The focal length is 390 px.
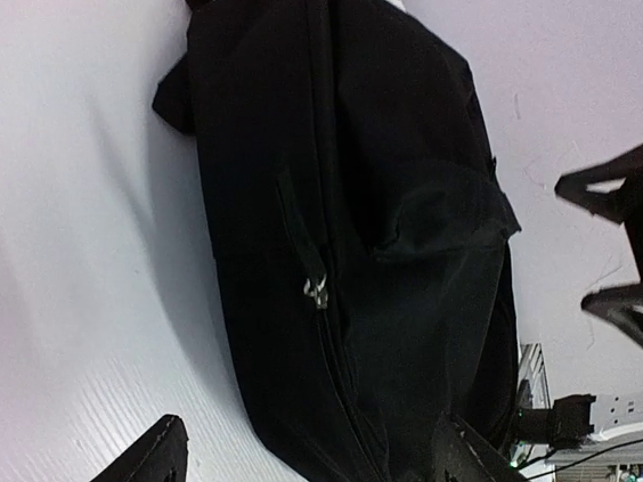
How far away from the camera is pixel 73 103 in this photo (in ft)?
0.644

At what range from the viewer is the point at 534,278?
2.097ft

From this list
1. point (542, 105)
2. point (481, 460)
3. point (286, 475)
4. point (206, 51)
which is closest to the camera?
point (481, 460)

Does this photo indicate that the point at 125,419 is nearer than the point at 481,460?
No

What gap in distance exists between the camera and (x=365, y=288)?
0.190 meters

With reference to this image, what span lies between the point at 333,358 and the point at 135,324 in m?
0.117

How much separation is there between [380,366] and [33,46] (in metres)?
0.291

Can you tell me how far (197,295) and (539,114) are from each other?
598 mm

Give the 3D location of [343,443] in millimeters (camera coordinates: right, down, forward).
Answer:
(12, 106, 184)

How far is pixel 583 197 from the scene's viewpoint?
20.8 centimetres

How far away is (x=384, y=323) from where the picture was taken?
205 millimetres

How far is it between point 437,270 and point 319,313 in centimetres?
9.6

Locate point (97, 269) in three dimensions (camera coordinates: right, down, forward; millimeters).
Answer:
(-126, 16, 194)

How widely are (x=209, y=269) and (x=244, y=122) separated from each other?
4.03 inches

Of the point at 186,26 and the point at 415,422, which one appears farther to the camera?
the point at 186,26

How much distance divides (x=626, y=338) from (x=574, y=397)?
0.667 feet

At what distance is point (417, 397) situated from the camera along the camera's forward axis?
0.231m

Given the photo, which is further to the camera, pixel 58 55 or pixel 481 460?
pixel 58 55

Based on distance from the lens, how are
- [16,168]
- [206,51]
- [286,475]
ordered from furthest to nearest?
[286,475] > [206,51] > [16,168]

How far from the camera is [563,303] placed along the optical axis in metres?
0.617

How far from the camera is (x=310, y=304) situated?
17.6 cm

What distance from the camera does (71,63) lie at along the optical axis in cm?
19.7

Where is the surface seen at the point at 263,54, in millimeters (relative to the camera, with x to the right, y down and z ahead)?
(-31, -101, 191)
